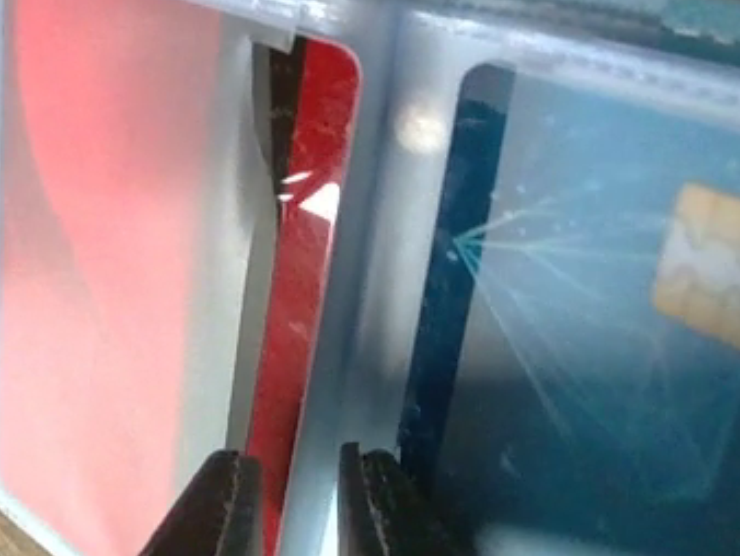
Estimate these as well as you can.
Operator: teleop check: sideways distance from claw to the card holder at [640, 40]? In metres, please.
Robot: 0.027 m right
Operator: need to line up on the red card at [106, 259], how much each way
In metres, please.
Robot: 0.024 m left, 0.019 m up
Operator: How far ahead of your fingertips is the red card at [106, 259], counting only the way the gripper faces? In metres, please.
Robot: 0.020 m
